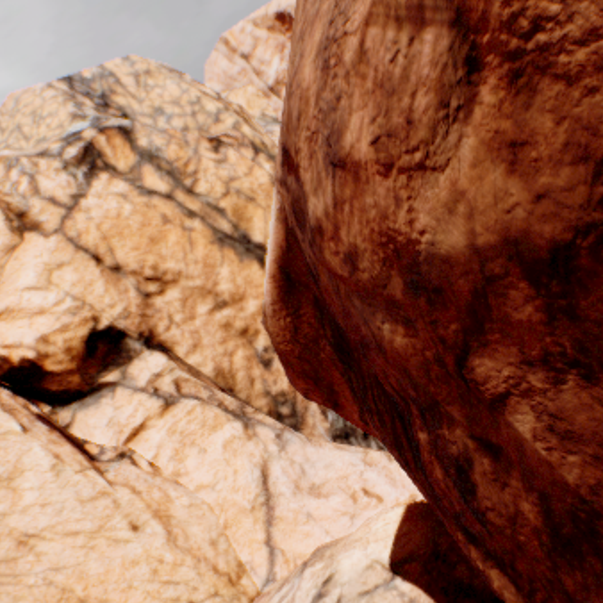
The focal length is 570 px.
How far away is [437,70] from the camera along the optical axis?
214 cm

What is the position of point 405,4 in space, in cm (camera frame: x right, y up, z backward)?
(41, 106, -227)

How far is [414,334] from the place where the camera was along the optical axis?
2.96 meters

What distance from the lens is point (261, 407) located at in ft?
76.8

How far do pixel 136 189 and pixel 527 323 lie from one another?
24.1m

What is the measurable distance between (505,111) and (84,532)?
1666 centimetres

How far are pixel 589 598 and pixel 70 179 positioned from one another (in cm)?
2415

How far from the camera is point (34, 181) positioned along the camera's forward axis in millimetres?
23925

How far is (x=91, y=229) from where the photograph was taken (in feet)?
75.9

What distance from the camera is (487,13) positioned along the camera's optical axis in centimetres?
187

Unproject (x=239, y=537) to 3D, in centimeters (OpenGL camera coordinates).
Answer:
(-184, -723, -1695)

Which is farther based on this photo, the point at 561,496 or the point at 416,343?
the point at 416,343

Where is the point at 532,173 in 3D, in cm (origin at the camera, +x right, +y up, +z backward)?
(76, 41, -185)

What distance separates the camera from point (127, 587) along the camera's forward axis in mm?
14700

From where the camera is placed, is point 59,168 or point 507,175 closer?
point 507,175

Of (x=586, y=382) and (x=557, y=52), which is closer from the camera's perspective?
(x=557, y=52)

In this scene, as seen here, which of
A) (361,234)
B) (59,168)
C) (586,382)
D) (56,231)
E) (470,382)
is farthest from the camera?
(59,168)

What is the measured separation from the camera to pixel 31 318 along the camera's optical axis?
68.4 ft

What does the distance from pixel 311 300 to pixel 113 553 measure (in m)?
13.1

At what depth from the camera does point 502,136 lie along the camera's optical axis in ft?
6.33

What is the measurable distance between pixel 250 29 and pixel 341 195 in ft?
154

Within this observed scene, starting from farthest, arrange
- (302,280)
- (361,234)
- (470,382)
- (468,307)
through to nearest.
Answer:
(302,280), (361,234), (470,382), (468,307)

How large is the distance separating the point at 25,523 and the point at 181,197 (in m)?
14.2
